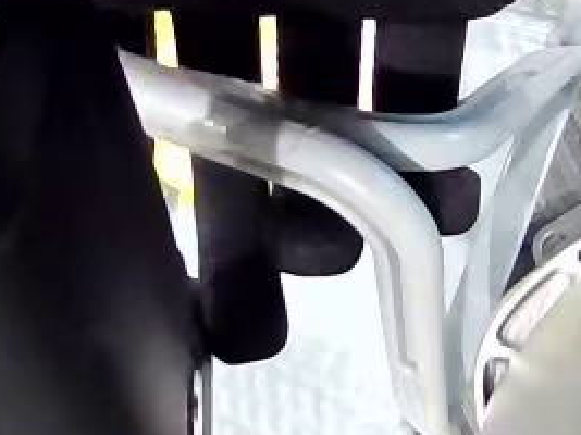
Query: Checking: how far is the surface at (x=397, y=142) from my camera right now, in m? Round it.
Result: 0.10 meters
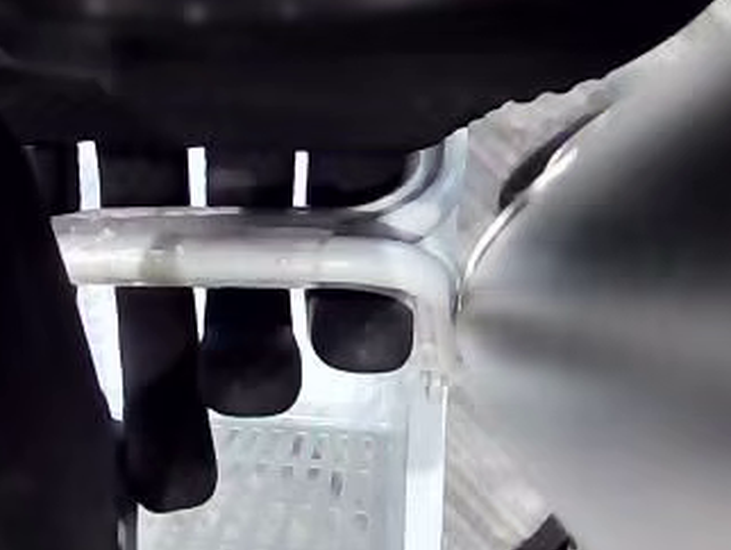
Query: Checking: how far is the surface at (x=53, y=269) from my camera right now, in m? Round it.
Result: 0.06 meters
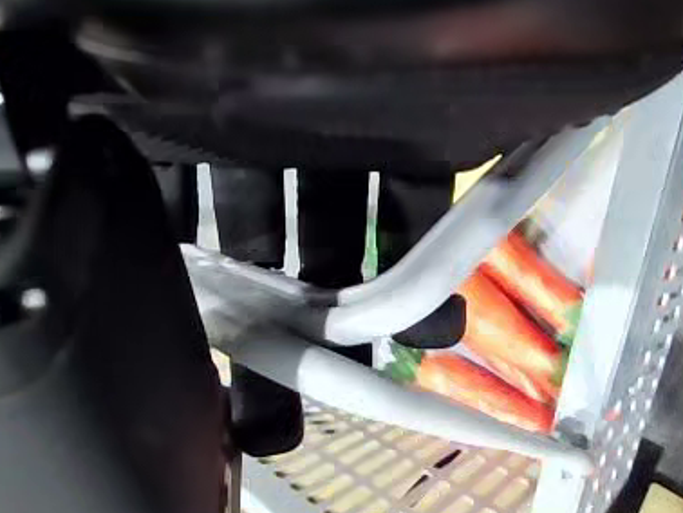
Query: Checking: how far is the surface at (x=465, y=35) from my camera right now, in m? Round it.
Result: 0.05 meters
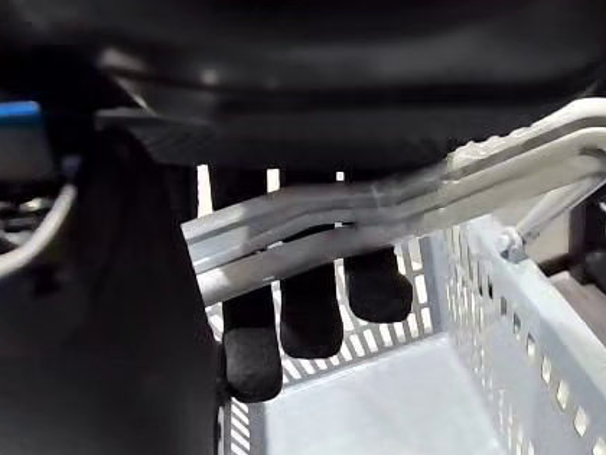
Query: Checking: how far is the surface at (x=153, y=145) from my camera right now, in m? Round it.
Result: 0.06 meters
